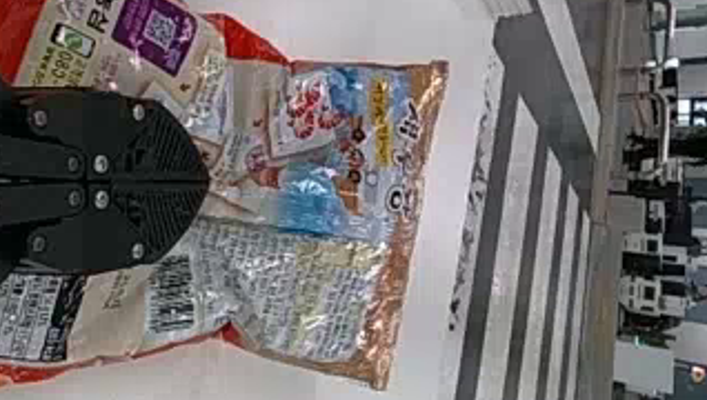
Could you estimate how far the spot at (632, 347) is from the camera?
732.5 cm

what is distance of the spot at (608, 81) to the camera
608.5 cm

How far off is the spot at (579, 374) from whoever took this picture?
558.3 cm

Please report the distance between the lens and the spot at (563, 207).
453.9 cm

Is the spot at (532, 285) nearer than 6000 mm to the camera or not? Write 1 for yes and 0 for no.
1

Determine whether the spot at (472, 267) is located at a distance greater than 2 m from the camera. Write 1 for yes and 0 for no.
1

